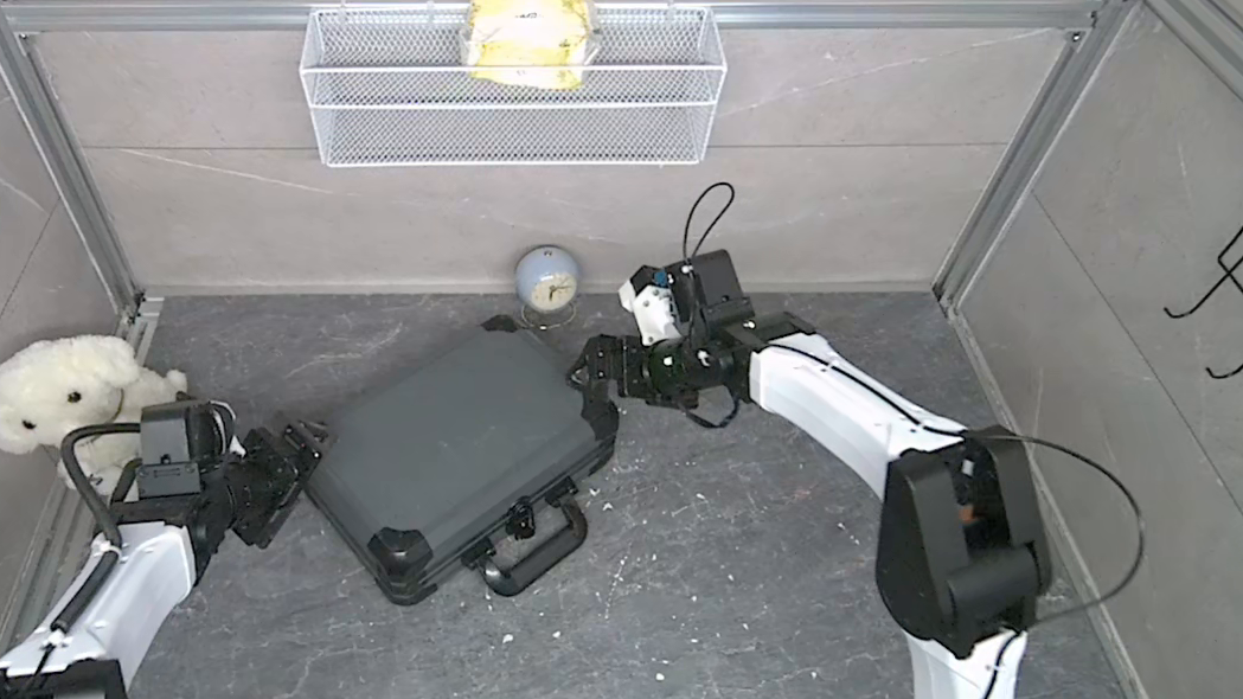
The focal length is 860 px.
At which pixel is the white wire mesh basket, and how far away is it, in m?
(371, 93), 0.906 m
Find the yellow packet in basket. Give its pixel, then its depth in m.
(526, 32), 0.877 m
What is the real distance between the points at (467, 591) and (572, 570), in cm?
11.9
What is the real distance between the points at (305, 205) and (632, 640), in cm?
69.0
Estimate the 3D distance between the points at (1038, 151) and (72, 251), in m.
1.239
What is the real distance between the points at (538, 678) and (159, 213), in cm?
78.2
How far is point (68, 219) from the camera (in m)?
1.127
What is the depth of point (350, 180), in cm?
112.5
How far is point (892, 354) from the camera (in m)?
1.167
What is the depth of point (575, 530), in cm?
97.3
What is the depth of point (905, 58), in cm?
99.9
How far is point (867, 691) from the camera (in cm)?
87.9
